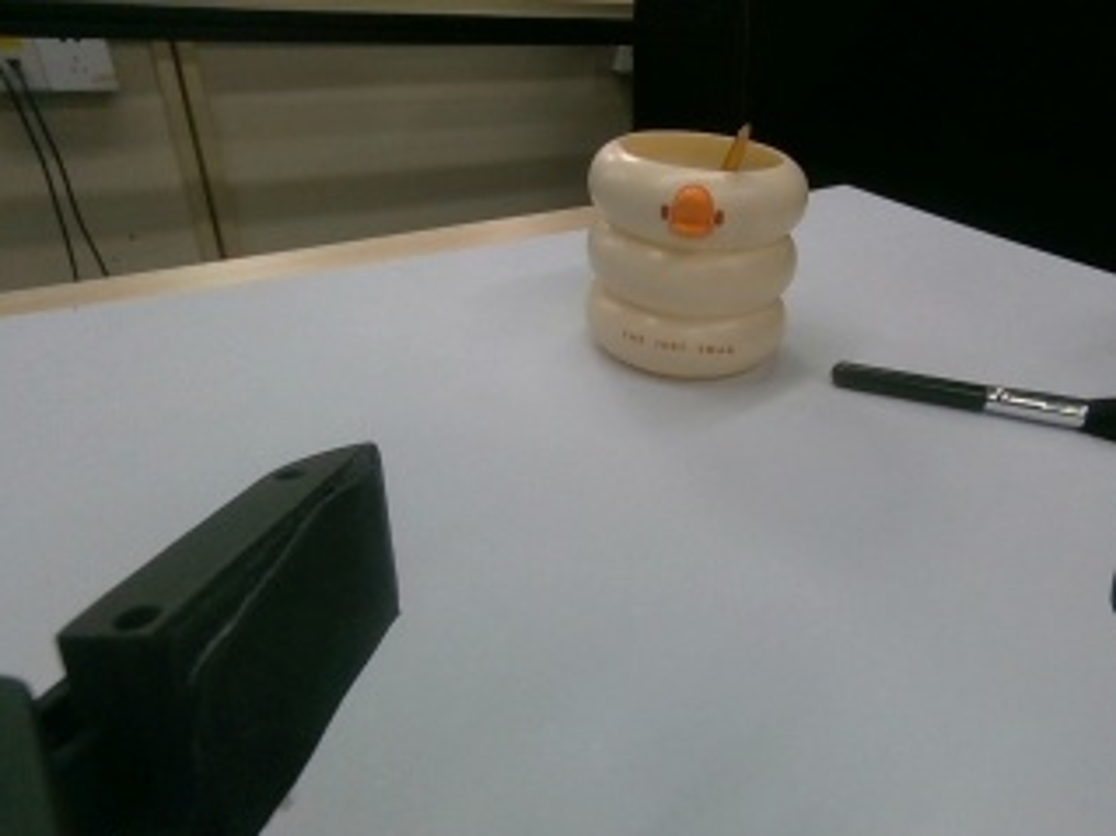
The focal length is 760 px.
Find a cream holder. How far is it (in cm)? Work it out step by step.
Location: (697, 257)
Edges: (589, 253), (795, 253)
Apparent span = 795 - 589 = 206 px
Physical span ≈ 9.7 cm
Distance = focal length · physical span / apparent span = 760 · 9.7 / 206 = 35.8 cm
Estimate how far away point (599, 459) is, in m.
0.306
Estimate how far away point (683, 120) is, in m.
1.531
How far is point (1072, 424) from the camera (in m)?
0.357
